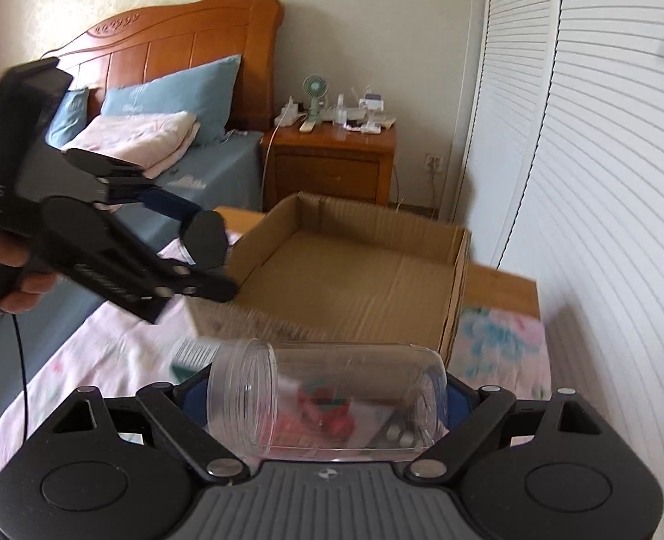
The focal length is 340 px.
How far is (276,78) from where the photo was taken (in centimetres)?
134.5

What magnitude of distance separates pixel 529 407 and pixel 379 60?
4.997ft

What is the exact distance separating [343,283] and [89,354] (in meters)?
0.333

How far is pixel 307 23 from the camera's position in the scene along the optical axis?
119.6cm

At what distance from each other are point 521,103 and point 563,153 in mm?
337

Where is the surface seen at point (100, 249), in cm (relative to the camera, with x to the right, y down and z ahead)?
(-11.0, -1.1, 13.7)

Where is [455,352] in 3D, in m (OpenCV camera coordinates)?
(0.137, 0.090, 0.357)

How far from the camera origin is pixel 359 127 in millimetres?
1250

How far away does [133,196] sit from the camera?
221mm

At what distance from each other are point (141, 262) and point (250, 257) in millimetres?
264

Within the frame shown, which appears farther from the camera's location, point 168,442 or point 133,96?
point 133,96

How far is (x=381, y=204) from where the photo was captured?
1258 mm

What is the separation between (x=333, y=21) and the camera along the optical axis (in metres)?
1.185

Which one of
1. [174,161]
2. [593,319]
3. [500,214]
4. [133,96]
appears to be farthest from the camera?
[133,96]

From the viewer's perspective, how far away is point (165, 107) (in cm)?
111.6

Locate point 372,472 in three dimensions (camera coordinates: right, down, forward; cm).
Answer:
(0.7, 3.5, 5.2)

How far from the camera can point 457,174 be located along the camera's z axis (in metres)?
1.492

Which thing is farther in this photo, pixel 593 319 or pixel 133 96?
pixel 133 96

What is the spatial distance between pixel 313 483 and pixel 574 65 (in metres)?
0.716

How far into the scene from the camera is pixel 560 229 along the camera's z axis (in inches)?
20.76

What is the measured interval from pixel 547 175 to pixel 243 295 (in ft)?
2.020

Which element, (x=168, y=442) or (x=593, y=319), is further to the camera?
(x=593, y=319)

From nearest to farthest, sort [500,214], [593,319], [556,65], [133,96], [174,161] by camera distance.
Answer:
[593,319] < [556,65] < [500,214] < [174,161] < [133,96]
